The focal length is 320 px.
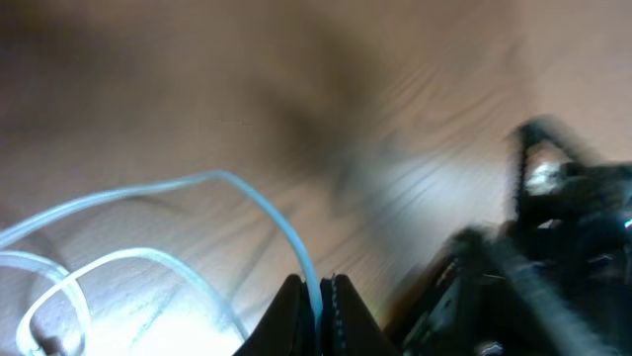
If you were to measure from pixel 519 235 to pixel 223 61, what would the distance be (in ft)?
0.813

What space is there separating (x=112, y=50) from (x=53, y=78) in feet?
0.120

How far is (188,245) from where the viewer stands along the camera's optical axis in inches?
9.08

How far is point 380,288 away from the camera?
1.194ft

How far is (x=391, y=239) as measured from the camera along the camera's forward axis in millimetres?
375

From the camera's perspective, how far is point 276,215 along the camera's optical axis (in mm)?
278

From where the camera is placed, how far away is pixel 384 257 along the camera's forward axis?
36.8 centimetres

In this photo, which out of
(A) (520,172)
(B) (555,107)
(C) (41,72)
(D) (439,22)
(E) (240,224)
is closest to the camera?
(C) (41,72)

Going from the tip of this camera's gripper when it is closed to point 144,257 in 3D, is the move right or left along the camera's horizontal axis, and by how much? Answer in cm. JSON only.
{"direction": "left", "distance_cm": 11.5}

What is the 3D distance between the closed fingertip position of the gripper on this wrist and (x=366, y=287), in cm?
27.4

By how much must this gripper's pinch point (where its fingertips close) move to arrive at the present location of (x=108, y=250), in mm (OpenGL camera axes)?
(-131, -12, -105)

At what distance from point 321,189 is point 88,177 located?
0.603 feet

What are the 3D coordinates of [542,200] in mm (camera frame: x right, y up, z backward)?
(144, -14, -205)

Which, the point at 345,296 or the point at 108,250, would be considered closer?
the point at 345,296

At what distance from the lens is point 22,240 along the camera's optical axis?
175 millimetres

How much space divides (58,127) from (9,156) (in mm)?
27

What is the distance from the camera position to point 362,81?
343 mm

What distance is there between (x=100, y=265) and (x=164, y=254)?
37 mm

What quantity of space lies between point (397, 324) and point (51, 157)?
36.9 centimetres

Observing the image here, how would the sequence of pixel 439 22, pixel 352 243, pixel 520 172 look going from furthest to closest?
pixel 439 22 > pixel 352 243 > pixel 520 172

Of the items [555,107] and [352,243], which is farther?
[555,107]

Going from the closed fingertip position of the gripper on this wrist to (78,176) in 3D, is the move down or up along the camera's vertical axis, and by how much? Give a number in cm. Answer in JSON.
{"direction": "up", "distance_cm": 3.5}

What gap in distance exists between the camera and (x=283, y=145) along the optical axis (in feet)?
0.925

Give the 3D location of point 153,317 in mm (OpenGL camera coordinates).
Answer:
(-112, -95, -216)

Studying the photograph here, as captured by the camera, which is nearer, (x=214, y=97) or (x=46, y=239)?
(x=46, y=239)

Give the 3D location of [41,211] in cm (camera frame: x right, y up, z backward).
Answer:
(-15.7, -1.9, -18.0)

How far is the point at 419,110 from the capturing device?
410 millimetres
